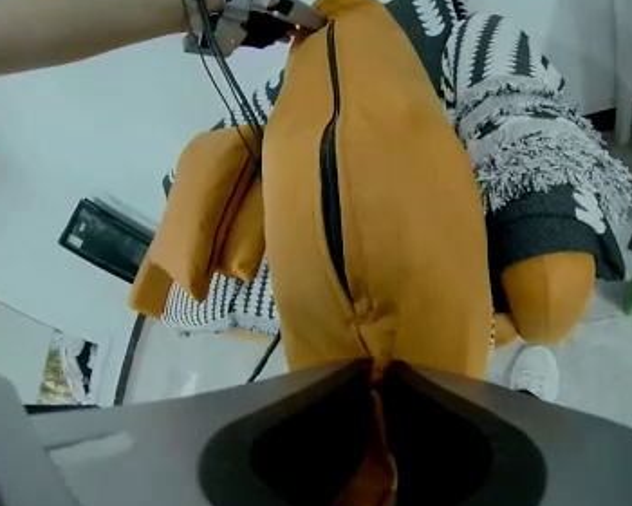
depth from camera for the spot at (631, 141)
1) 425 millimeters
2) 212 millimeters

1)

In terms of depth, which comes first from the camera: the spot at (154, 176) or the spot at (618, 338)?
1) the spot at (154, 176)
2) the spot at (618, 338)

2)

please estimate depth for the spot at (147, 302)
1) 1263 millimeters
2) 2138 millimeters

1)

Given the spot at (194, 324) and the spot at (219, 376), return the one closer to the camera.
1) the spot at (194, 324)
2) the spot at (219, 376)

1)

